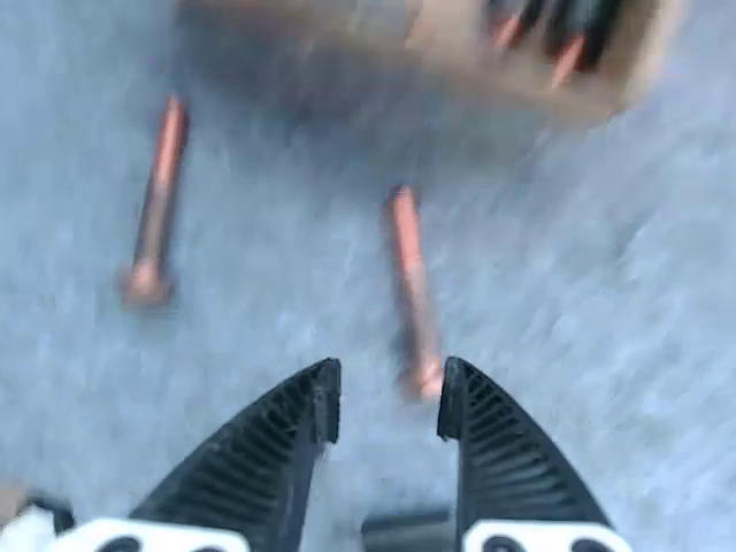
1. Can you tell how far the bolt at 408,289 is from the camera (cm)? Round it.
~18 cm
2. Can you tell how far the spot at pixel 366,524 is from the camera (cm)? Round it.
~19 cm
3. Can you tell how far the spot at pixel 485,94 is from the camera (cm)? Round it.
~18 cm
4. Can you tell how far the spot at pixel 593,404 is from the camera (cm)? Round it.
~19 cm
